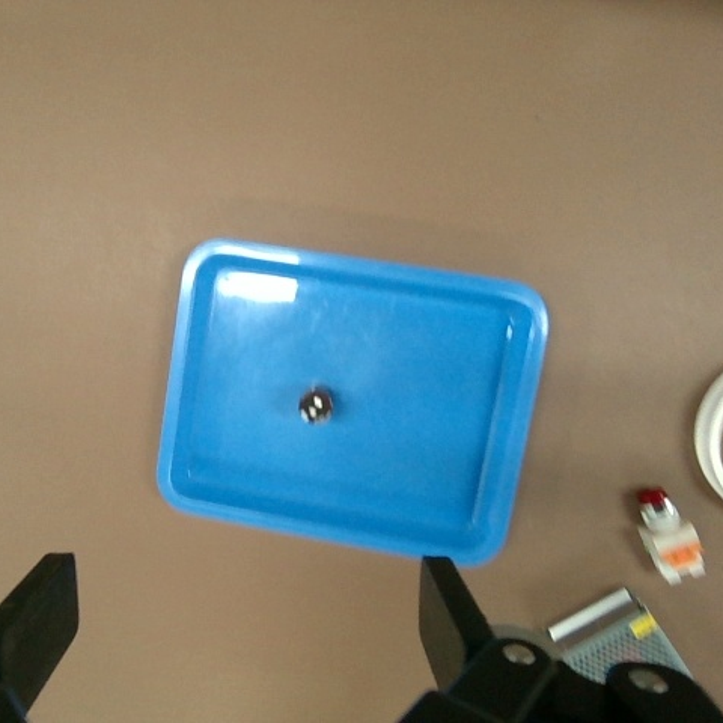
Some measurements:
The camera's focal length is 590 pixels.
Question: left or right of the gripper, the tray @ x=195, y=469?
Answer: left

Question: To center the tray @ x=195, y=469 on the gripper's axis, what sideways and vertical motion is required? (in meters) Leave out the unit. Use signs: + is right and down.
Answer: (-0.081, 0.077)

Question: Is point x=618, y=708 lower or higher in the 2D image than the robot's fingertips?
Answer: lower

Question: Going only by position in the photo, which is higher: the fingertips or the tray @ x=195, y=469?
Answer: the tray @ x=195, y=469

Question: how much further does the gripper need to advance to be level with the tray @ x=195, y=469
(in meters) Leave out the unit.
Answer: 0.419

